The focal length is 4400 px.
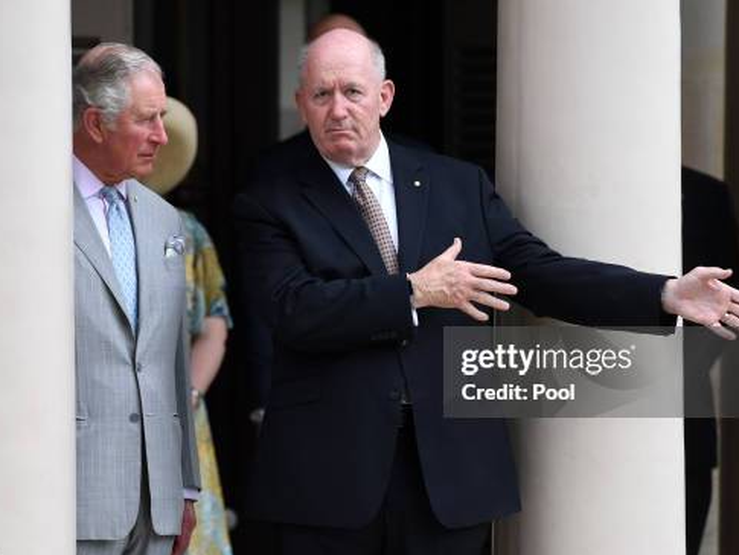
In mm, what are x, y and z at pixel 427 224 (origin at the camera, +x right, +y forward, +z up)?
(155, 11797, 141)

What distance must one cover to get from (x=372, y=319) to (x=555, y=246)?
1.08m

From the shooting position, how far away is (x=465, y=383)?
11697 millimetres

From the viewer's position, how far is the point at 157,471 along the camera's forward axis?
1150 cm

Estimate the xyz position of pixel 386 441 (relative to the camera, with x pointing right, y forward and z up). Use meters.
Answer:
(0.04, 11.45, -0.43)

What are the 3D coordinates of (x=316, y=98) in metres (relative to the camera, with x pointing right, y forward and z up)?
(-0.14, 11.67, 0.47)

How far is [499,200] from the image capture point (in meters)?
12.1

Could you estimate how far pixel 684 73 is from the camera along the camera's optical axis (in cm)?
1774

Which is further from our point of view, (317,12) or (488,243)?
(317,12)

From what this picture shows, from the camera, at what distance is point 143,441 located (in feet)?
37.7

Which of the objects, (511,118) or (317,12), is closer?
(511,118)

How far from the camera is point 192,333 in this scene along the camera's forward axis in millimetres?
15210

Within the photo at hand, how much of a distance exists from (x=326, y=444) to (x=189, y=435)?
646mm

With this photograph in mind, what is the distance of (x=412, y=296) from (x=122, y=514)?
0.95 metres

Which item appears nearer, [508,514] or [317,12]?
[508,514]

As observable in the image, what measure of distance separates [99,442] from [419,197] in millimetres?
1137

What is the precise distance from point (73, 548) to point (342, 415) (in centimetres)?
88

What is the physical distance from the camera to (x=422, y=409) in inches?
453

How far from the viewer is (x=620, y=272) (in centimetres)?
1156

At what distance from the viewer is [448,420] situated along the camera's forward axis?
38.0 feet

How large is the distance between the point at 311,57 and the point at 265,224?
1.52 feet
